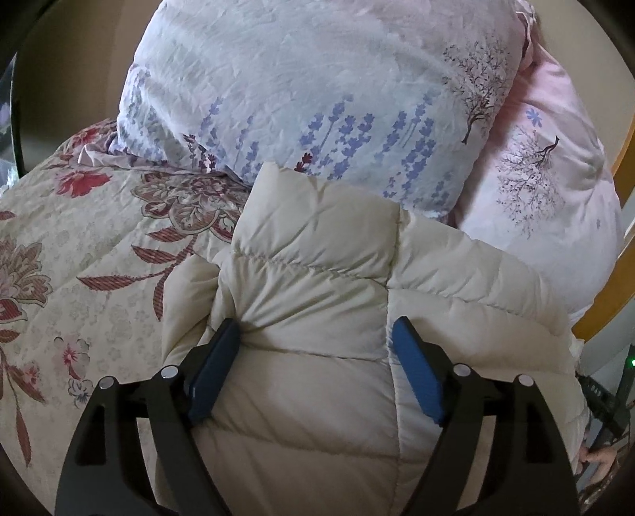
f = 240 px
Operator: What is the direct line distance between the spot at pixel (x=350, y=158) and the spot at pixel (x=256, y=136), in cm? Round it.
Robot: 8cm
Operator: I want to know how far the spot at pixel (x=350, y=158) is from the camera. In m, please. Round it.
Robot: 0.18m
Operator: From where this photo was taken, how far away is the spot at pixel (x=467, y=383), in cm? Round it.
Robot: 6cm
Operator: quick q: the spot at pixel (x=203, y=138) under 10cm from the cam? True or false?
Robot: false
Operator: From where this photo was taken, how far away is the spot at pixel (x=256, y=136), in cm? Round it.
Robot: 17cm
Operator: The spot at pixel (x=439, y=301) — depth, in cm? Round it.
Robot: 13cm
